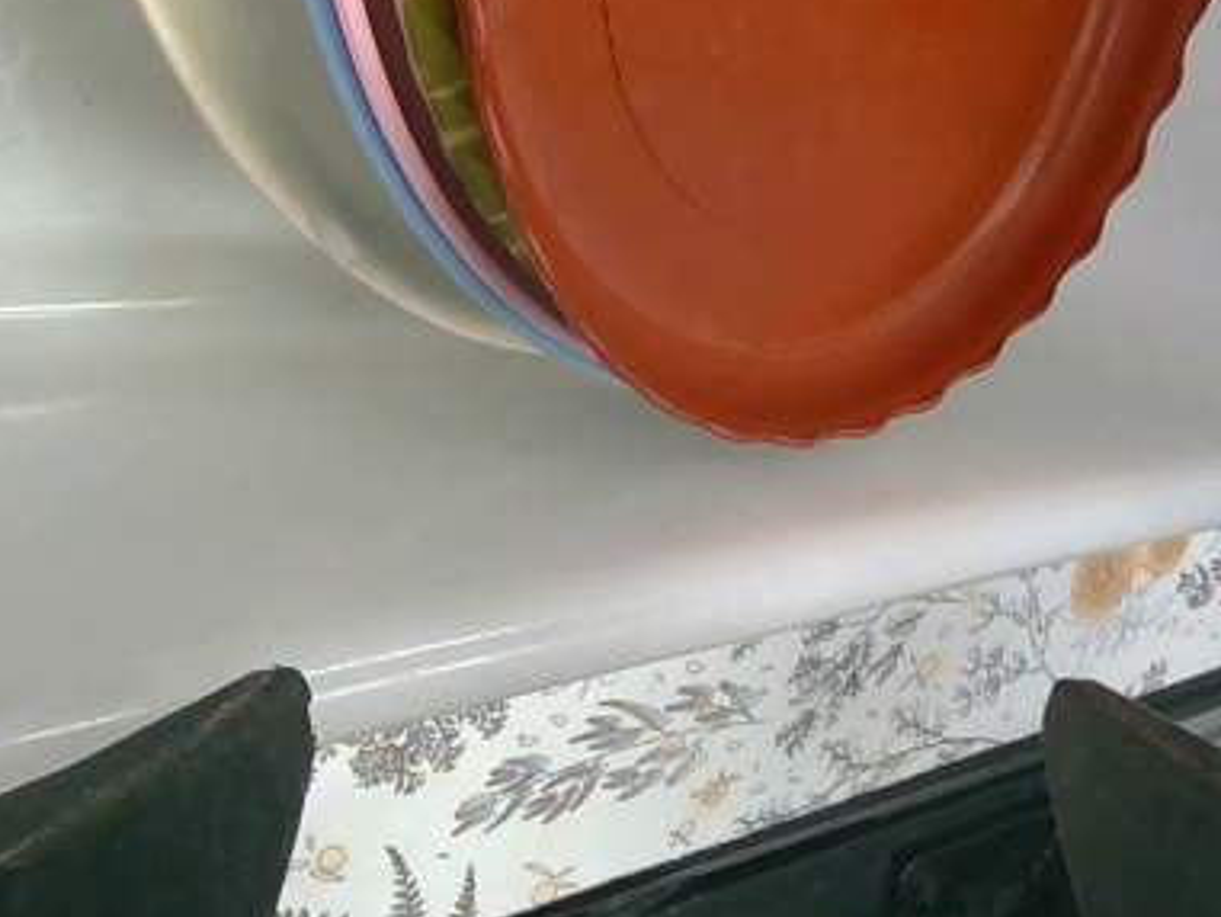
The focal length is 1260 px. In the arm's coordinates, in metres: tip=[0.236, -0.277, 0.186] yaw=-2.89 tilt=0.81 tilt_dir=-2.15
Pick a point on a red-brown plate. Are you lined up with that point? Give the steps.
Red-brown plate: pixel (828, 43)
Where the gripper would land if it went straight down: (437, 557)
Gap right in the image ≈ 0.085 m
Gap up in the image ≈ 0.075 m
Image right, in the arm's axes = (cos(yaw), sin(yaw)) = (cos(-2.89), sin(-2.89)) = (-0.969, -0.249)
Image up, in the arm's axes = (-sin(yaw), cos(yaw)) = (0.249, -0.969)
Move = gap right × image right + gap up × image up = 0.085 × (-0.969, -0.249) + 0.075 × (0.249, -0.969) = (-0.064, -0.094) m
Target = tip + move = (0.236, -0.277) + (-0.064, -0.094) = (0.172, -0.371) m
Distance to move = √((-0.064)² + (-0.094)²) = 0.114 m
Lined up (within 0.02 m)? 0.114 ≥ 0.02, so no
